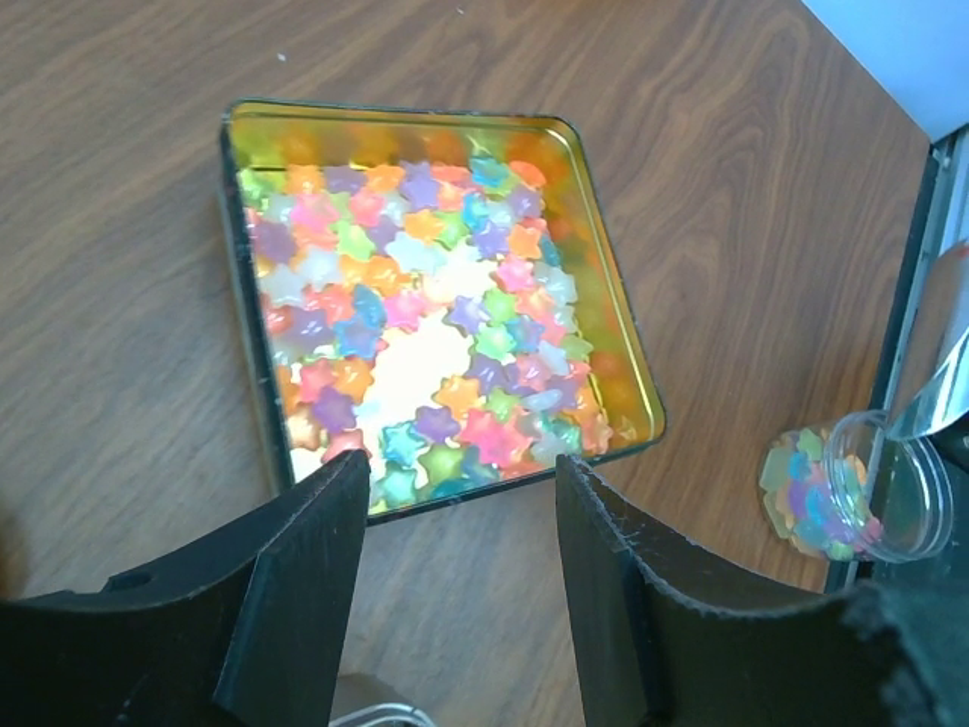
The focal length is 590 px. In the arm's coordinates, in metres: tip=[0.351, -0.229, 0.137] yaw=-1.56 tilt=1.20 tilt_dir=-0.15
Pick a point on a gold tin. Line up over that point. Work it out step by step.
Gold tin: at (267, 135)
Where the gripper would land: (366, 509)
Gap right in the picture ≈ -0.059 m
Gap up in the picture ≈ 0.150 m
Picture right, in the arm's axes = (cos(yaw), sin(yaw)) = (cos(-1.56), sin(-1.56)) = (0.011, -1.000)
Picture up, in the arm's axes = (-sin(yaw), cos(yaw)) = (1.000, 0.011)
Move = gap right * picture right + gap up * picture up = -0.059 * (0.011, -1.000) + 0.150 * (1.000, 0.011) = (0.149, 0.061) m
Goal = tip + move = (0.351, -0.229) + (0.149, 0.061) = (0.500, -0.168) m
Length of the move = sqrt(0.149^2 + 0.061^2) = 0.161 m
Lined up before the move (within 0.02 m)? 0.161 >= 0.02, so no
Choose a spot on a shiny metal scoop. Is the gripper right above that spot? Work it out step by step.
Shiny metal scoop: at (930, 402)
Where the gripper would land: (366, 509)
Gap right in the picture ≈ 0.253 m
Gap up in the picture ≈ 0.050 m
Picture right, in the arm's axes = (cos(yaw), sin(yaw)) = (cos(-1.56), sin(-1.56)) = (0.011, -1.000)
Picture up, in the arm's axes = (-sin(yaw), cos(yaw)) = (1.000, 0.011)
Move = gap right * picture right + gap up * picture up = 0.253 * (0.011, -1.000) + 0.050 * (1.000, 0.011) = (0.053, -0.252) m
Goal = tip + move = (0.351, -0.229) + (0.053, -0.252) = (0.404, -0.481) m
Length of the move = sqrt(0.053^2 + (-0.252)^2) = 0.258 m
Lined up (within 0.02 m)? 0.258 >= 0.02, so no
